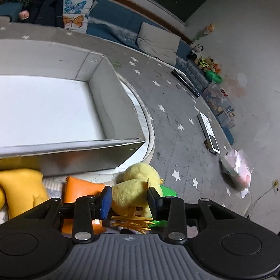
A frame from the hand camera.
Question: Could you check if the orange bean bag at (81, 189) is closer to the camera than 0.07 m? True or false?
Answer: False

Question: does the pink bag at (236, 170) sit further than 0.2 m away from the lens
True or false?
Answer: True

Question: In terms of depth, which comes first from the camera: the yellow plush chick at (135, 191) or the black bar at (186, 83)?
Answer: The yellow plush chick

Question: farther from camera: the yellow bean bag at (20, 189) or the grey cardboard box at (107, 97)?
Answer: The grey cardboard box

Question: What's the distance from my viewpoint to the white remote at (208, 133)?
Answer: About 0.479 m

Question: The spot at (38, 160): less than 0.2 m from camera? True or false?
Answer: True

Question: the spot at (152, 80) vs the spot at (87, 63), which is further away
Answer: The spot at (152, 80)

Question: I want to know how far the spot at (119, 226) is from the orange bean bag at (81, 189).
Answer: About 0.058 m

